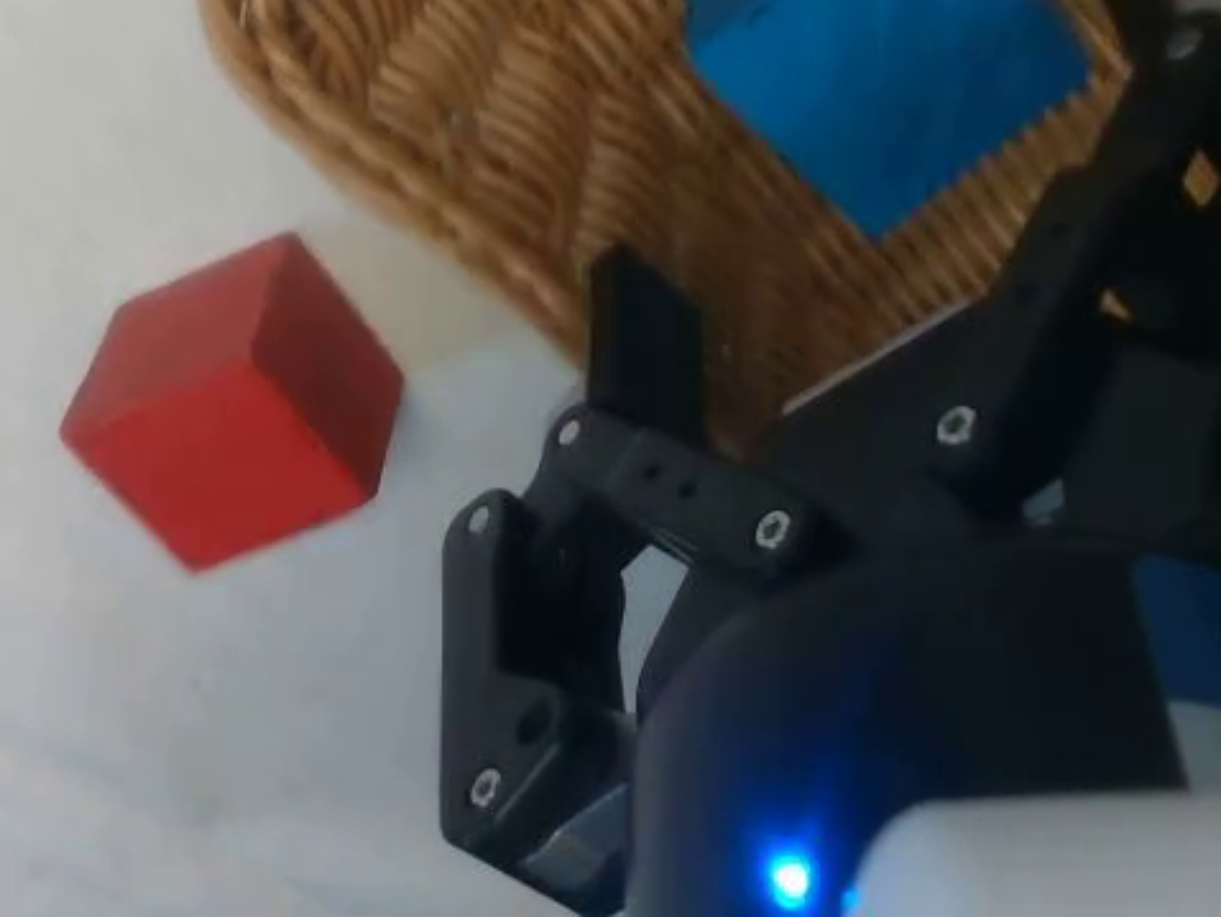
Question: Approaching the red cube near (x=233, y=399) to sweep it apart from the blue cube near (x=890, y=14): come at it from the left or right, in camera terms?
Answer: Right.

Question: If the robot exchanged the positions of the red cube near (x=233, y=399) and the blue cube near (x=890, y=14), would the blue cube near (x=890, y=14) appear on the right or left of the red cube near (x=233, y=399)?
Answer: Left.

